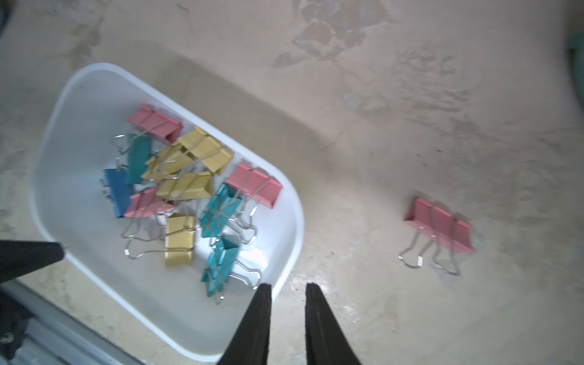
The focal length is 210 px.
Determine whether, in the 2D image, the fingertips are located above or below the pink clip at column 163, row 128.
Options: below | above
below
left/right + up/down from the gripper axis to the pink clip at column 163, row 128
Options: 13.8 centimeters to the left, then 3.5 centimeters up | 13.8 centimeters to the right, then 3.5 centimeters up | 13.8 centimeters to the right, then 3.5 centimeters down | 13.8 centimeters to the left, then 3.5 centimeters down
13.8 centimeters to the left, then 3.5 centimeters up
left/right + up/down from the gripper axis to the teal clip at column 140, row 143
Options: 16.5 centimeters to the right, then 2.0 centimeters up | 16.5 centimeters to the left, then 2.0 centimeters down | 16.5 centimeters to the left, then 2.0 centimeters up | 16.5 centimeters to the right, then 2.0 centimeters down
16.5 centimeters to the left, then 2.0 centimeters up
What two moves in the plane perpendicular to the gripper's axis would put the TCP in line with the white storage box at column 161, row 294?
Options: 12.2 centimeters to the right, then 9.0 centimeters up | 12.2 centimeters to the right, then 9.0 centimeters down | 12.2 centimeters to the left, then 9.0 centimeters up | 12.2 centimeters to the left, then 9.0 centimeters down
12.2 centimeters to the left, then 9.0 centimeters down
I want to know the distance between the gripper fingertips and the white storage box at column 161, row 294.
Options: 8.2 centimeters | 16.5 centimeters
16.5 centimeters
